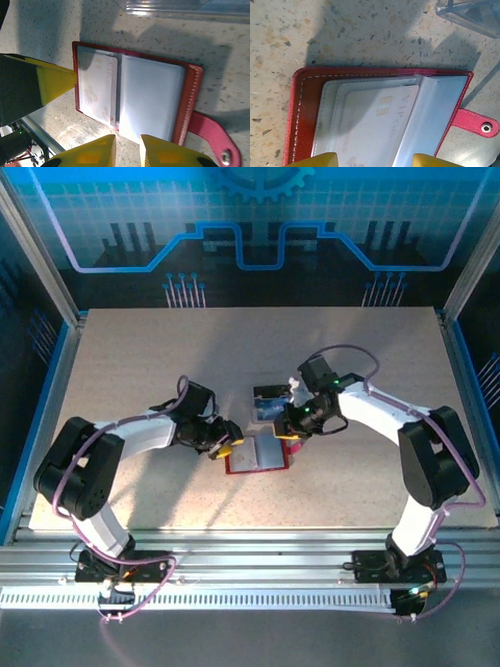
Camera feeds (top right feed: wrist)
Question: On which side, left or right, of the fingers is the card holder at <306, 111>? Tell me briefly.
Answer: With the gripper as reference, the card holder at <306, 111> sits to the left.

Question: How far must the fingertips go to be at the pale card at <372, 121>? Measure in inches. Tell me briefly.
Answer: The distance from the fingertips to the pale card at <372, 121> is 0.9 inches.

